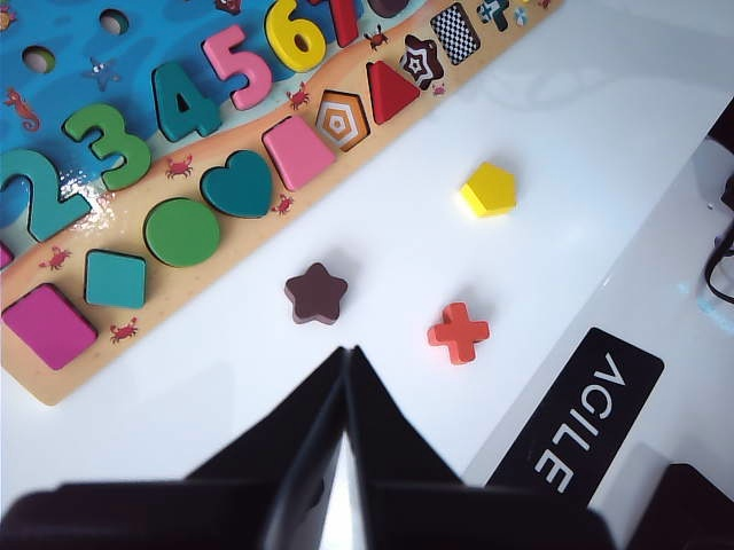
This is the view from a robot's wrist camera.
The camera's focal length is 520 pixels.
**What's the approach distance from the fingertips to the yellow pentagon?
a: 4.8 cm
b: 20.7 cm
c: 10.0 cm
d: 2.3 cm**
b

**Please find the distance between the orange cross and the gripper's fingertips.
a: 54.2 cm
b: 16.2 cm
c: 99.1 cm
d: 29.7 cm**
b

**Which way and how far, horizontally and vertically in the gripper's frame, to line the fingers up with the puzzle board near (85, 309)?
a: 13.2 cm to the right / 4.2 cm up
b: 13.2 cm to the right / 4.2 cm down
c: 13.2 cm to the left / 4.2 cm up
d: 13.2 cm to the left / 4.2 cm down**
d

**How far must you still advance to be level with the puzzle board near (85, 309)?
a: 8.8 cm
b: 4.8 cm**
a

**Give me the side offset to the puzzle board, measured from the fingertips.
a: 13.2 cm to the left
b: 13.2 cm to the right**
a

